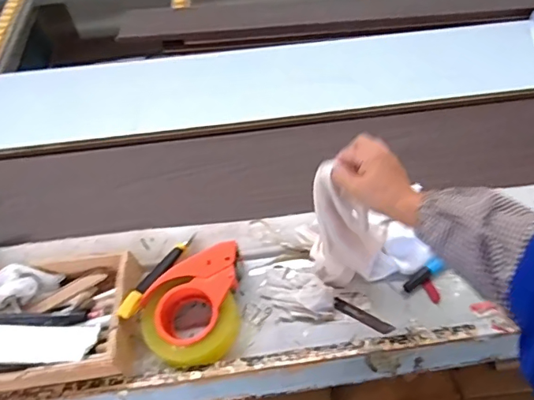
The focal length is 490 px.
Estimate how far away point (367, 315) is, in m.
0.682
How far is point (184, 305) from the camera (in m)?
0.625
